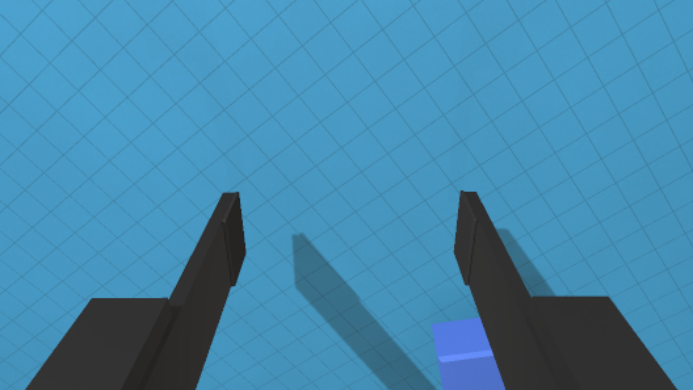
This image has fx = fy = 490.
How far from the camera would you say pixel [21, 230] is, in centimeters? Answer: approximately 15.4 centimeters
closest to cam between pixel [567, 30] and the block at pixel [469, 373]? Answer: pixel [567, 30]
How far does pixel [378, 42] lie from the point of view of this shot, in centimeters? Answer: approximately 12.4 centimeters
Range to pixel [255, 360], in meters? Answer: approximately 0.175 meters
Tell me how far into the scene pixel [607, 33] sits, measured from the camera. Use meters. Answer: approximately 0.121 meters
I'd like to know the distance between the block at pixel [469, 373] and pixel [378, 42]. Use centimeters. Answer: approximately 10.2 centimeters
